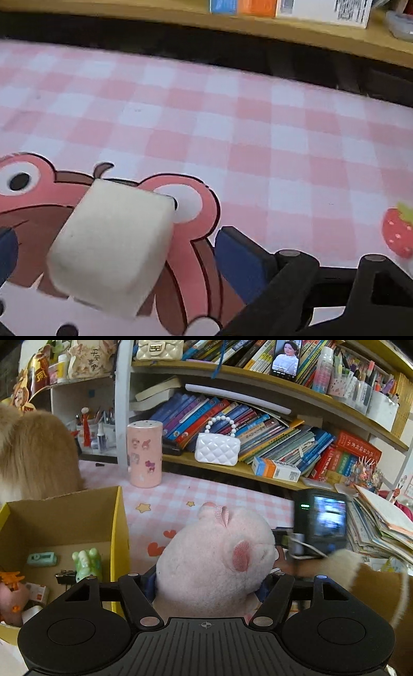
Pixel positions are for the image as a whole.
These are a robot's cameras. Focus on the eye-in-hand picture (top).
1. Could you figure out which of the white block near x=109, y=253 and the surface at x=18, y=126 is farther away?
The surface at x=18, y=126
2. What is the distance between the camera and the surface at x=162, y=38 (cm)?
Around 35.0 centimeters
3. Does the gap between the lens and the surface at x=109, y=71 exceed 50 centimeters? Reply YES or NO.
NO
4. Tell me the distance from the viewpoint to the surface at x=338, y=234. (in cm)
Around 21.0 centimeters
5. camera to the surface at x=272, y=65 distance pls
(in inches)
Around 13.4 inches
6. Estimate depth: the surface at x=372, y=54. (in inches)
Around 12.2 inches
